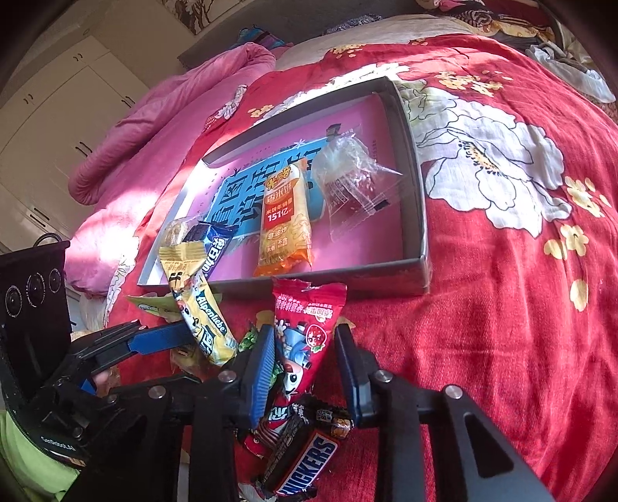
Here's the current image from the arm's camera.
Is the point at (176, 205) nearer the camera than the point at (379, 241) is? Return a boolean.
False
Judging from the image, how far is the point at (176, 205) from the point at (236, 247)?
A straight line from the point at (176, 205) to the point at (236, 247) would be 17.0 centimetres long.
i need the depth for the point at (236, 247)
From the viewpoint of this photo, the point at (236, 247) is 20.6 centimetres away.
Tell me the distance between the camera and the point at (341, 272).
The image puts the point at (341, 272) at a depth of 10.5 centimetres.
What depth does the camera see the point at (302, 147) at?
The distance from the camera to the point at (302, 147) is 23.2 centimetres.
